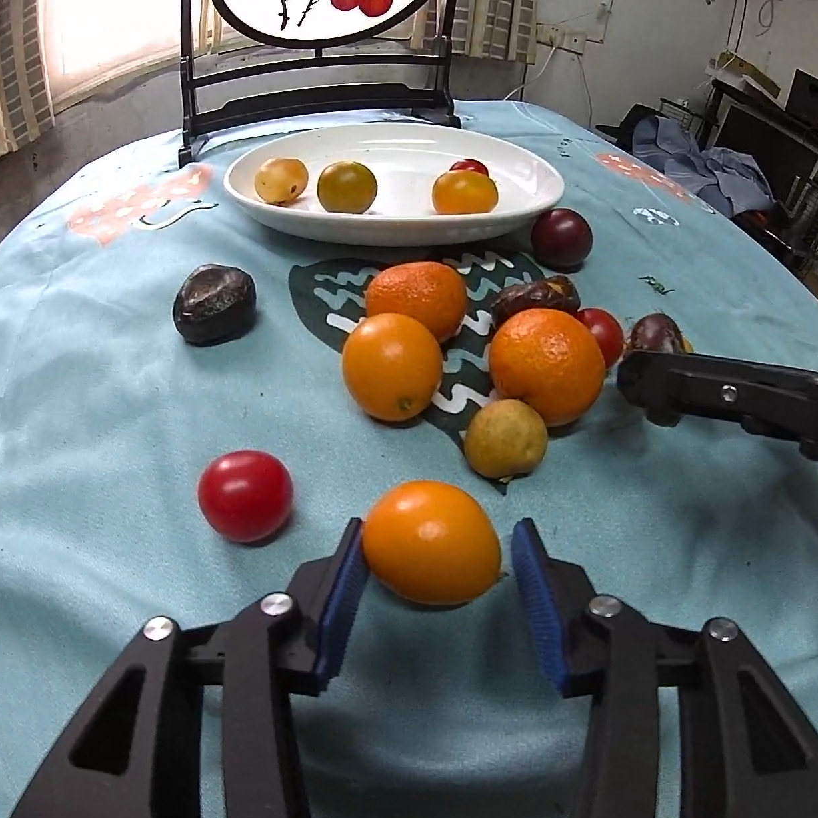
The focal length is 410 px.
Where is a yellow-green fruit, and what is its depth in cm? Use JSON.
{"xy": [505, 439], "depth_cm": 13.2}
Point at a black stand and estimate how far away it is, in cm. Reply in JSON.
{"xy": [320, 101], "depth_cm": 40.2}
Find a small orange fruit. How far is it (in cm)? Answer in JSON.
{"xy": [431, 542], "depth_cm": 10.0}
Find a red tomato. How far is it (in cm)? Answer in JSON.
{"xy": [245, 495], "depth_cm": 10.9}
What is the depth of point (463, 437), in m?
0.156
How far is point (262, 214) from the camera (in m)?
0.197
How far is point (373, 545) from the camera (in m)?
0.104
